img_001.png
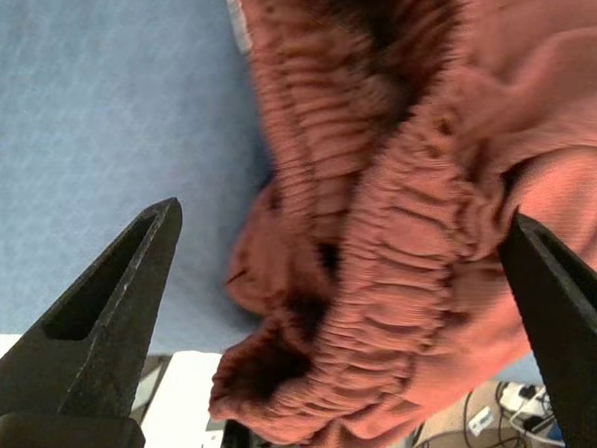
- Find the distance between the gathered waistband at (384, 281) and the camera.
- 11.4cm.
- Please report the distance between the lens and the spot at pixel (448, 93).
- 10.9cm.
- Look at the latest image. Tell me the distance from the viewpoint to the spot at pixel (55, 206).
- 15.4cm.
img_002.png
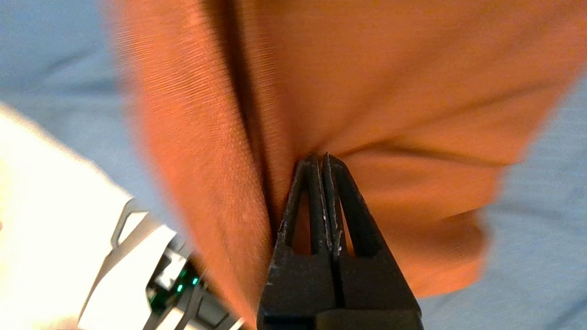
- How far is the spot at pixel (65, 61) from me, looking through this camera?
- 19.2cm.
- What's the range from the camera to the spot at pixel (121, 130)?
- 19.6cm.
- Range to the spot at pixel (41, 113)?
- 21.9cm.
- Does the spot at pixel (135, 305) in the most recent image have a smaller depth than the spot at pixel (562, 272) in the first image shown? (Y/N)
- N.
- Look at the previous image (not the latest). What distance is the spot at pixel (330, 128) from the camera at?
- 12.3cm.
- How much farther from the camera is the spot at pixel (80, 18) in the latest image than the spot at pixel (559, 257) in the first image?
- 11.1cm.
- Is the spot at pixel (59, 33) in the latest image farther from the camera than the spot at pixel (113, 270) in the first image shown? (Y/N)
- Y.
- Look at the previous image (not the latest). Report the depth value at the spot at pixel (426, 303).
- 11.8cm.
